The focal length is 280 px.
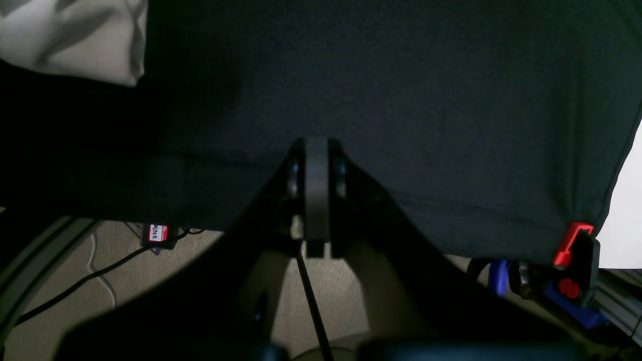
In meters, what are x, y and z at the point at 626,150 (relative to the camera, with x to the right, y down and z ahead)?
(0.337, -0.034, 0.299)

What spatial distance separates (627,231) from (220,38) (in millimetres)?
535

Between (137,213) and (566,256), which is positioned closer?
(137,213)

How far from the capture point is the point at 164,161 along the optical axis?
181 millimetres

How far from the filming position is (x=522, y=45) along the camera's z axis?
220 millimetres

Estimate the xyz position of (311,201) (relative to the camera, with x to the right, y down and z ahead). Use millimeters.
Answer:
(-4, 7, 90)

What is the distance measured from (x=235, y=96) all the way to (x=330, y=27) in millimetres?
76

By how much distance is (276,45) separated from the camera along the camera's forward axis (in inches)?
6.86

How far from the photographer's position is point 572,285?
0.333 meters

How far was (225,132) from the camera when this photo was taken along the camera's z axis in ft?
0.606

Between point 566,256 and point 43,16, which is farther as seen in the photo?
point 566,256

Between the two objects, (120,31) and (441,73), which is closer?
(120,31)

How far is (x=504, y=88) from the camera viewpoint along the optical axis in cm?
22.9

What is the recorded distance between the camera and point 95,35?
0.149 metres

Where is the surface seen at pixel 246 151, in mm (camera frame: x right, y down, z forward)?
(-53, -20, 193)

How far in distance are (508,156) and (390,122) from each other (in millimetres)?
130

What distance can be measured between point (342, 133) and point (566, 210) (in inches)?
11.31

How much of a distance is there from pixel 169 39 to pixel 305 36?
0.265 ft

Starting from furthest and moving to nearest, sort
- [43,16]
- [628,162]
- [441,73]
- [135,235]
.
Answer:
1. [135,235]
2. [628,162]
3. [441,73]
4. [43,16]

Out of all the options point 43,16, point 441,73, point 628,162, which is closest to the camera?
point 43,16

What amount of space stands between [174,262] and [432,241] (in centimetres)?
94.1

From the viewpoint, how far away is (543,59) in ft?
0.755

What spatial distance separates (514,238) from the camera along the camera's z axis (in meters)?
0.297
